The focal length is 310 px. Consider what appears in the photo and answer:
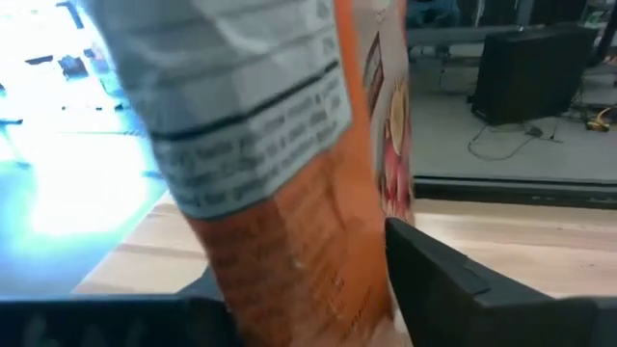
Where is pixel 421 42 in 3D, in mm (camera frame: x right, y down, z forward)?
(921, -1118, 2591)

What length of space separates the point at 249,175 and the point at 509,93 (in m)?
2.525

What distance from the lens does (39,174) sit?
242.3 centimetres

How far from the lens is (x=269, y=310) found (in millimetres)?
59

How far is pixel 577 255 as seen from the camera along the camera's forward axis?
0.244 metres

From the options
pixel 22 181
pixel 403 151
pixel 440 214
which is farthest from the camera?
pixel 22 181

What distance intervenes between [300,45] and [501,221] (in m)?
0.295

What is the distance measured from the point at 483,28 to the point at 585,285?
2760mm

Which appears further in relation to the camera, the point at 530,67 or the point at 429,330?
the point at 530,67

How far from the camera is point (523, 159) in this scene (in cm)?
188.5

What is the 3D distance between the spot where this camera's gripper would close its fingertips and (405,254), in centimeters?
3.0

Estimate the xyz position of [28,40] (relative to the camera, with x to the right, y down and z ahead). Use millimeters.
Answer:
(-2945, -1413, 3221)

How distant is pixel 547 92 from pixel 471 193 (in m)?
2.415

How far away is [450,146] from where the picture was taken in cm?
208.5

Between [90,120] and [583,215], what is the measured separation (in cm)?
391.7

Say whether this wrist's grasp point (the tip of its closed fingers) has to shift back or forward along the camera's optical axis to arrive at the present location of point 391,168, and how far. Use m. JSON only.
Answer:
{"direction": "forward", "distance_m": 0.022}

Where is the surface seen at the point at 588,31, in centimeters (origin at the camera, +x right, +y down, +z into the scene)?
(172.3, -90.4, 192.5)

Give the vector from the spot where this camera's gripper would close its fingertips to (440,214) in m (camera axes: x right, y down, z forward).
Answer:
(0.113, 0.017, 0.188)

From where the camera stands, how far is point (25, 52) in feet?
10.675

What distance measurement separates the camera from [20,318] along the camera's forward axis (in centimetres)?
3.6

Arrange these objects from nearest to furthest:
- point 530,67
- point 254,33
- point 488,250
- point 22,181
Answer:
1. point 254,33
2. point 488,250
3. point 530,67
4. point 22,181

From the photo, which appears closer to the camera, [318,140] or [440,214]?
[318,140]

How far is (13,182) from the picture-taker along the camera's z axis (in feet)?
7.730

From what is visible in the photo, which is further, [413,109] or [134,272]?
[413,109]

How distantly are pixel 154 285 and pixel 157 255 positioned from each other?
0.114ft

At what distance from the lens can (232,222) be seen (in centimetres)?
5.2

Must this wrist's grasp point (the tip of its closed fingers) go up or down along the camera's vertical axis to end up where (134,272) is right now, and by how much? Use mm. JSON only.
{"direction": "down", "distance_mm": 64}
